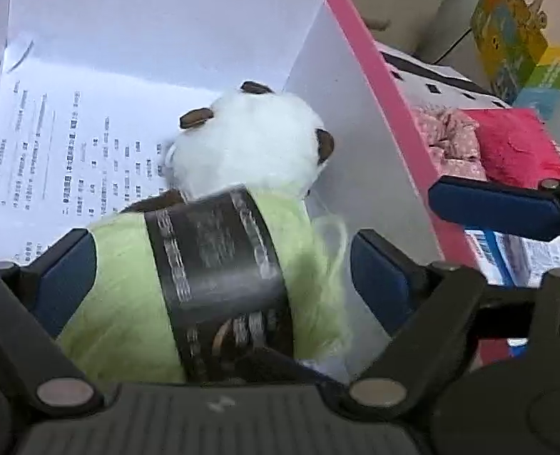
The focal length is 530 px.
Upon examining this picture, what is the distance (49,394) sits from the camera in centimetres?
6.0

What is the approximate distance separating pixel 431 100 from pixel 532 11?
0.401 m

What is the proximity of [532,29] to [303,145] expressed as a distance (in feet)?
2.246

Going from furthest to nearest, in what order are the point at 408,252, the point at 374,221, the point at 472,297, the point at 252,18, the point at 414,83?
1. the point at 414,83
2. the point at 252,18
3. the point at 374,221
4. the point at 408,252
5. the point at 472,297

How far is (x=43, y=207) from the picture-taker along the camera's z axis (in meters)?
0.263

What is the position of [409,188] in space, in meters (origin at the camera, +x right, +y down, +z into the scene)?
(0.059, -0.016, 0.240)

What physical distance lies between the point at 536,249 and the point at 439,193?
188mm

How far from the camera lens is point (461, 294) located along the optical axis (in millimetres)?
99

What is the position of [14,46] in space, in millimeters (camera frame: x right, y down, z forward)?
(-172, -113, 300)

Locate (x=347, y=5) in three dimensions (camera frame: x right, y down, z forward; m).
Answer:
(0.043, -0.130, 0.295)

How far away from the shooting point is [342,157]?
296mm

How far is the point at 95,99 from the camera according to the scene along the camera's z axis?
0.322 meters

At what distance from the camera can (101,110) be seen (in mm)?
319

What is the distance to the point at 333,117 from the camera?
0.306 m

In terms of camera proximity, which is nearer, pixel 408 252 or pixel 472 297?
pixel 472 297

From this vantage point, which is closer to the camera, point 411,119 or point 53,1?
point 411,119

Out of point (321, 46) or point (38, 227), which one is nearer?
point (38, 227)

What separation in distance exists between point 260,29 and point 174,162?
4.61 inches

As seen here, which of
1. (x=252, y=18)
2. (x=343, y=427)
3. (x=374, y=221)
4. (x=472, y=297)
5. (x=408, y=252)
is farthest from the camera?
(x=252, y=18)

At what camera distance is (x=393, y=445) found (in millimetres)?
56

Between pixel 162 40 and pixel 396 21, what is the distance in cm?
101.0

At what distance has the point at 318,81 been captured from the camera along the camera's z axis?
0.325 m

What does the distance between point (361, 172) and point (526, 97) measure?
70.2cm
